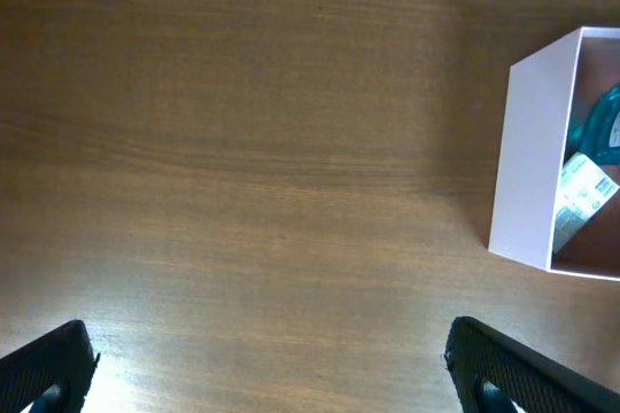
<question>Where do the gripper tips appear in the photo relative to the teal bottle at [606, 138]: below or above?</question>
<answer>below</answer>
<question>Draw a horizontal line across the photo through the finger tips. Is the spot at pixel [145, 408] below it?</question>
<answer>yes</answer>
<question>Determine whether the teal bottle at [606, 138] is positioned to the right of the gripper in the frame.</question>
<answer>yes</answer>
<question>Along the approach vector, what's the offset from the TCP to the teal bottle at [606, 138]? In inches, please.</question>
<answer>10 in</answer>
